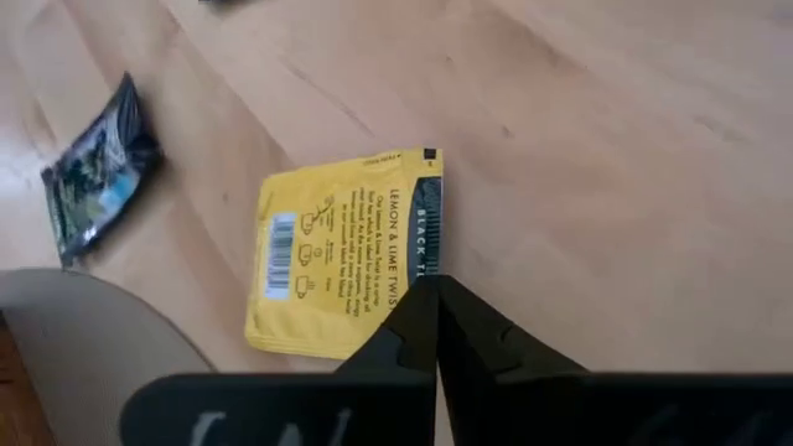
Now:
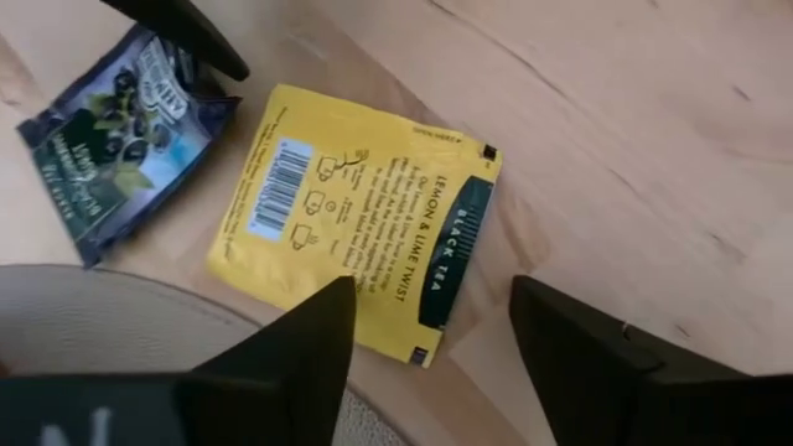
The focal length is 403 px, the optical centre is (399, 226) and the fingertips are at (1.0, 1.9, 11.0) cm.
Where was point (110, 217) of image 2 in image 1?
[81, 235]
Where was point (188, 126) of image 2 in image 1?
[128, 170]
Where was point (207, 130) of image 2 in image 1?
[138, 171]
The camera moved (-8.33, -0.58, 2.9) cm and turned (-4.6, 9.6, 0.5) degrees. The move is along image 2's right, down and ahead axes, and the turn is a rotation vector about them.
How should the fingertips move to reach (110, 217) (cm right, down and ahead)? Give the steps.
In image 1: (81, 235)
Lens distortion: small
With the camera's turn undone = (81, 235) rotated by (4.6, -9.6, -0.5) degrees = (-47, 205)
Parallax in x = -47 - 110 = -157 px
Pixels from centre = -47 - 399 = -446 px
Depth = (focal length × move right - pixels from centre × move ahead) / parallax = (403 × (-8.33) - (-446) × 2.9) / (-157) = (-3356.99 - (-1293.4)) / (-157) = -2063.59 / (-157) = 13.1 cm
Right of the camera = (x - centre x) × depth / focal length = (110 - 399) × 13.1 / 403 = -9.4 cm
Down from the camera = (y - centre y) × depth / focal length = (217 - 226) × 13.1 / 403 = -0.3 cm
From the fingertips = (right, down, depth) - fingertips = (-9.4, -0.3, 13.1) - (1.0, 1.9, 11.0) = (-10.4, -2.2, 2.1) cm
Between the fingers? no
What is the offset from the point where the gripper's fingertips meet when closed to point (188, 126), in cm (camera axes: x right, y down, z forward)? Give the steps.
In image 1: (128, 170)
Lens distortion: small
With the camera's turn undone = (128, 170) rotated by (4.6, -9.6, -0.5) degrees = (10, 129)
Parallax in x = 10 - 188 = -178 px
Pixels from centre = 10 - 399 = -389 px
Depth = (focal length × move right - pixels from centre × move ahead) / parallax = (403 × (-8.33) - (-389) × 2.9) / (-178) = (-3356.99 - (-1128.1)) / (-178) = -2228.89 / (-178) = 12.5 cm
Right of the camera = (x - centre x) × depth / focal length = (188 - 399) × 12.5 / 403 = -6.5 cm
Down from the camera = (y - centre y) × depth / focal length = (126 - 226) × 12.5 / 403 = -3.1 cm
From the fingertips = (right, down, depth) - fingertips = (-6.5, -3.1, 12.5) - (1.0, 1.9, 11.0) = (-7.5, -5.0, 1.5) cm
Between the fingers? no
